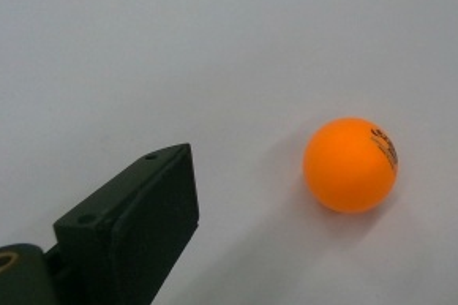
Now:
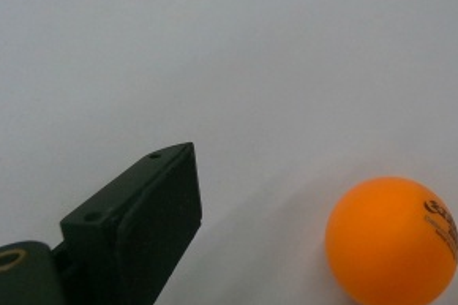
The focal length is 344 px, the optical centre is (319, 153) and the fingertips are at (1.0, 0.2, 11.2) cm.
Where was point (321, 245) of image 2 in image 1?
[300, 175]
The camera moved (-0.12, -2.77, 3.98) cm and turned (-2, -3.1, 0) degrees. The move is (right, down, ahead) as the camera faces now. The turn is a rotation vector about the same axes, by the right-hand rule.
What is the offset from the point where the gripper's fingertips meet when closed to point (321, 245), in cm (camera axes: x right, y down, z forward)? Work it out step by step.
Match in image 1: (300, 175)
Lens distortion: small
With the camera's turn undone = (300, 175) rotated by (2, 3.1, 0) degrees = (319, 163)
Disparity in y = 163 - 245 = -82 px
Pixels from centre = 163 - 153 = 10 px
Depth = (focal length * move down - pixels from centre * move ahead) / disparity = (344 * (-2.77) - 10 * 3.98) / (-82) = (-952.88 - 39.8) / (-82) = -992.68 / (-82) = 12.1 cm
Right of the camera = (x - centre x) * depth / focal length = (321 - 319) * 12.1 / 344 = 0.1 cm
Down from the camera = (y - centre y) * depth / focal length = (245 - 153) * 12.1 / 344 = 3.2 cm
From the fingertips = (right, down, depth) - fingertips = (0.1, 3.2, 12.1) - (1.0, 0.2, 11.2) = (-0.9, 3.0, 0.9) cm
Would the fingertips close on that exact spot? no
